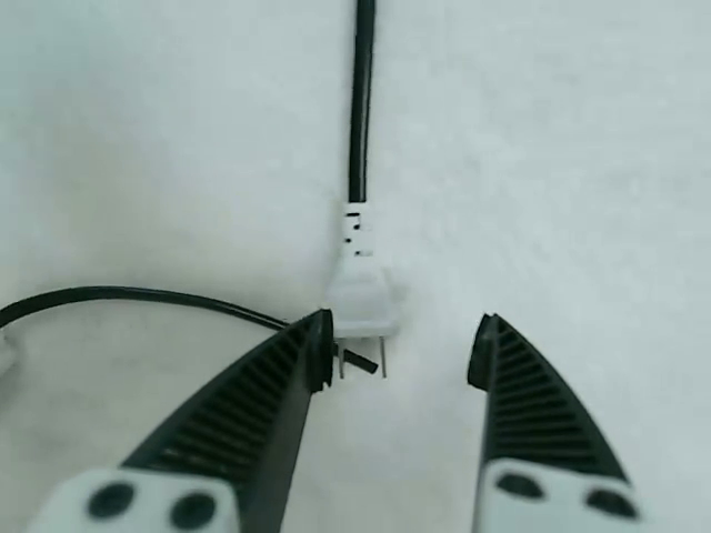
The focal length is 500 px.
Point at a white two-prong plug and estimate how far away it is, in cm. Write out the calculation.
Pixel: (359, 299)
Edge pixels: (327, 297), (388, 285)
Size in pixels = sqrt((388 - 327)^2 + (297 - 285)^2) = 62 px
True size ≈ 1.9 cm
Distance from the camera = focal length * true size / size in pixels = 500 * 1.9 / 62 = 15.3 cm
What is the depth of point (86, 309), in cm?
16.3
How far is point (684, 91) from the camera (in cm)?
12.7
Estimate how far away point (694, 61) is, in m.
0.125
